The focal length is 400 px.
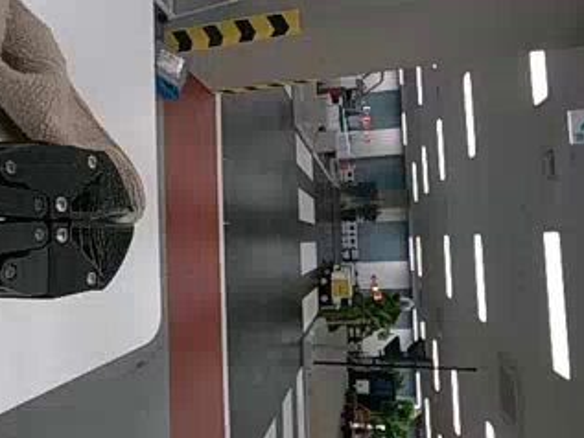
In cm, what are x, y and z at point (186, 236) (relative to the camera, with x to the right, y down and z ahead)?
(-66.6, 11.0, 248.9)

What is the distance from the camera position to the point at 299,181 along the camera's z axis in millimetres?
6857

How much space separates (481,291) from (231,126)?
14.734 feet

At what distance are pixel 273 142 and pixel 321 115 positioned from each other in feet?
7.208

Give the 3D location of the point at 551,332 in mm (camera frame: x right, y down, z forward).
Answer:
(2279, 999, 3658)

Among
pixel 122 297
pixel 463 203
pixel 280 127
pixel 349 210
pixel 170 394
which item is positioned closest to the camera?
pixel 122 297

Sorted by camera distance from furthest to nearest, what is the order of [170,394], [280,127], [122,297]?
[280,127] → [170,394] → [122,297]

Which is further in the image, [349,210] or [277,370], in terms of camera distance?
[349,210]

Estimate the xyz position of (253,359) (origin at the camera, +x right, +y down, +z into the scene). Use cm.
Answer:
(-37.1, 132.8, 375.3)

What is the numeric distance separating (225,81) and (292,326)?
3.779 m

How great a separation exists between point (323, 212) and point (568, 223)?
6.803 meters

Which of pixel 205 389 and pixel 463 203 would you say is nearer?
pixel 205 389

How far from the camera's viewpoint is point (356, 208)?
11809mm

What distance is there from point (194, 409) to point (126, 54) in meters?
2.432

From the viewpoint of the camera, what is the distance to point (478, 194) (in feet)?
19.455

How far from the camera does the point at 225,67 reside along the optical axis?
256.2cm

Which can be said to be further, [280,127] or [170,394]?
[280,127]

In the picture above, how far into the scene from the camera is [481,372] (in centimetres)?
612.1

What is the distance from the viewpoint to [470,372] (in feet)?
22.196

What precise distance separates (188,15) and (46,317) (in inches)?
88.47

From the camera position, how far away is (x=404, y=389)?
11.803 m

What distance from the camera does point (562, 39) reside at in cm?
245.8

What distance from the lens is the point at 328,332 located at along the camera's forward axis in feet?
28.540
